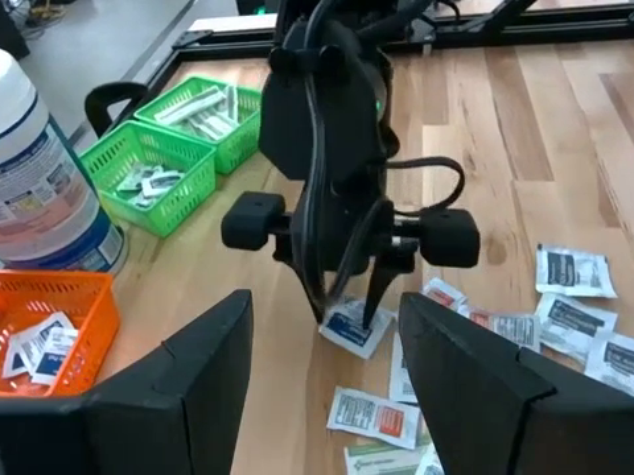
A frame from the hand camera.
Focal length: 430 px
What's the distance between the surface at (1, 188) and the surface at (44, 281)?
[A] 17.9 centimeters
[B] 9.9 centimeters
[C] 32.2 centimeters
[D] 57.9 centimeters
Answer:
[B] 9.9 centimeters
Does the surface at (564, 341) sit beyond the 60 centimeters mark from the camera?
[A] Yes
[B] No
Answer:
[B] No
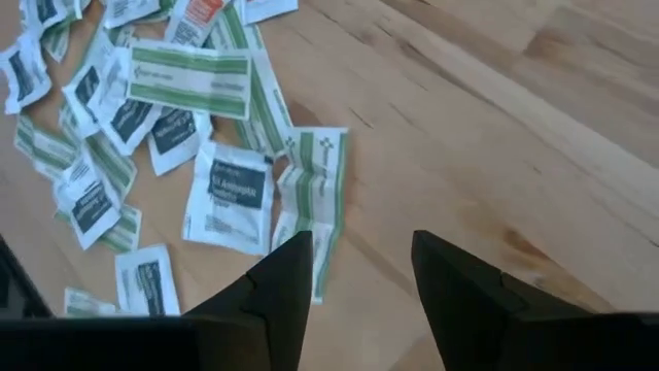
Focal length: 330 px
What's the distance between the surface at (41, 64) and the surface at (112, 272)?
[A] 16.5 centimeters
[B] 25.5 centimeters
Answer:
[A] 16.5 centimeters
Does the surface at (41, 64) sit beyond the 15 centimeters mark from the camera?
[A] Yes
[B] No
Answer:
[A] Yes
